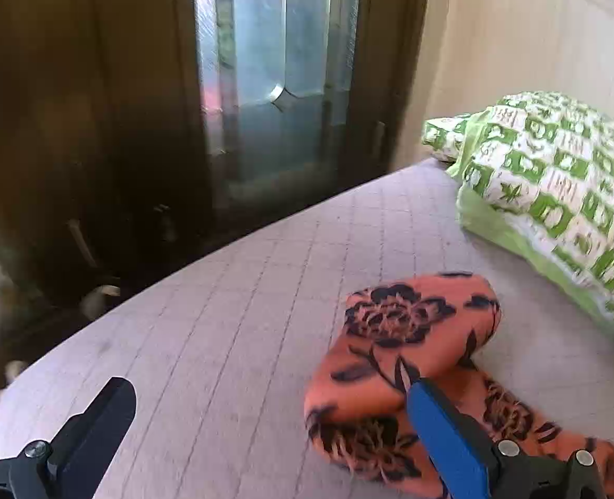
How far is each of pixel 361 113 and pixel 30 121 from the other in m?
0.73

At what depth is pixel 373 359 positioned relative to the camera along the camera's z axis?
18.1 cm

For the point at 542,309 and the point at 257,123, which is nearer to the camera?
the point at 542,309

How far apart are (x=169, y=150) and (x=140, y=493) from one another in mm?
519

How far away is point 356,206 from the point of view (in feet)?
1.25

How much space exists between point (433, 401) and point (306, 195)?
2.517ft

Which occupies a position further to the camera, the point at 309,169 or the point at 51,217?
the point at 309,169

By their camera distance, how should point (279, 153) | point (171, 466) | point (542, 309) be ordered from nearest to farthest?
point (171, 466)
point (542, 309)
point (279, 153)

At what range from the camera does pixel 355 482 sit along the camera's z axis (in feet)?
0.55

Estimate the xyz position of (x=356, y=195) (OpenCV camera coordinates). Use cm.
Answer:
(6.3, -6.9, 40.0)

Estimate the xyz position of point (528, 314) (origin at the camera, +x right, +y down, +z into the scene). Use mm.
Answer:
(253, 63, 294)

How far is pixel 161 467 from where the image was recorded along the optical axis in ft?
0.52

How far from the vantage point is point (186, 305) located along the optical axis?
0.26 metres

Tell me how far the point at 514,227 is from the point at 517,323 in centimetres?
10.6

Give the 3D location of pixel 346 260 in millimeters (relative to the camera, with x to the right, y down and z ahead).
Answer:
(39, 11, 314)

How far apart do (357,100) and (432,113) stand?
337mm

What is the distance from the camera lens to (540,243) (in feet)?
0.96

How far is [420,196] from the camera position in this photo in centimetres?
41.8

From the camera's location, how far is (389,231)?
35.5 centimetres

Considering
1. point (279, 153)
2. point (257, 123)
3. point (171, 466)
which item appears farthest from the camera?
point (279, 153)

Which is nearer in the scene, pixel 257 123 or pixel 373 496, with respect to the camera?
pixel 373 496

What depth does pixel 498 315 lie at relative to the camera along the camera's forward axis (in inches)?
7.87

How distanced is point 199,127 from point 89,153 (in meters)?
0.20
